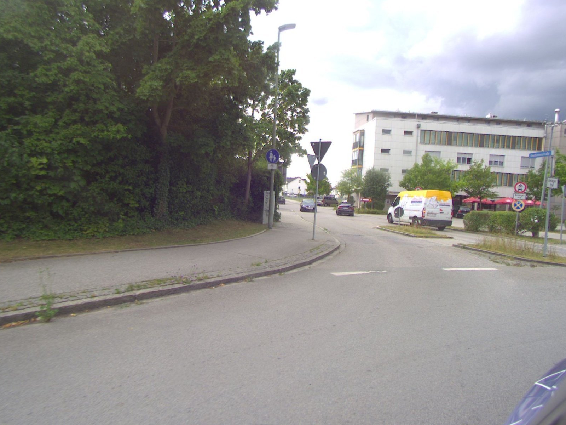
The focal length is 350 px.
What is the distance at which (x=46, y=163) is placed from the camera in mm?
8100

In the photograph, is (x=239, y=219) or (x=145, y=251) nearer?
(x=145, y=251)

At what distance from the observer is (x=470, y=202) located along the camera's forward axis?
167ft

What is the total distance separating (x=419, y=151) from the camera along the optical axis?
54065 mm

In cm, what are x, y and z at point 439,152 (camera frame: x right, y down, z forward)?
(2375, -880, 5476)

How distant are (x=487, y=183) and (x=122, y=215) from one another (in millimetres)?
49226

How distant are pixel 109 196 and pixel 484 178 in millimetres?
48509

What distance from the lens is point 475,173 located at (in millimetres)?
47346

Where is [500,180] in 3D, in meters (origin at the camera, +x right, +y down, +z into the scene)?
(27.42, -3.90, 45.97)

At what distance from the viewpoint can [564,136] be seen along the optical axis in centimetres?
5386

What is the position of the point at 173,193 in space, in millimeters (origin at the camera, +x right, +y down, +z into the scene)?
(-3538, -570, 11111)

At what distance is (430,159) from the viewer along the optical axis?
44457mm

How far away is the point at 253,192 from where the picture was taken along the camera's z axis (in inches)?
757

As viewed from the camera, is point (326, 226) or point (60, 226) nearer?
point (60, 226)

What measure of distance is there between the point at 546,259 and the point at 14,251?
13.0 metres

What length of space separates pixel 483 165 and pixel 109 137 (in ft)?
192

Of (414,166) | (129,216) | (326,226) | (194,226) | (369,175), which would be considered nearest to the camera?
(129,216)

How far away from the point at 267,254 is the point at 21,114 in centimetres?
695

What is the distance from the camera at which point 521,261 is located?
32.1 feet

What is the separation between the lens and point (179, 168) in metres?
11.2

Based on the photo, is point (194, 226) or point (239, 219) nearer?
point (194, 226)

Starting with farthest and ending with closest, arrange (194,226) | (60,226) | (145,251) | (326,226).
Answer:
(326,226), (194,226), (60,226), (145,251)

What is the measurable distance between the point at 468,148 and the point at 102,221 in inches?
2259
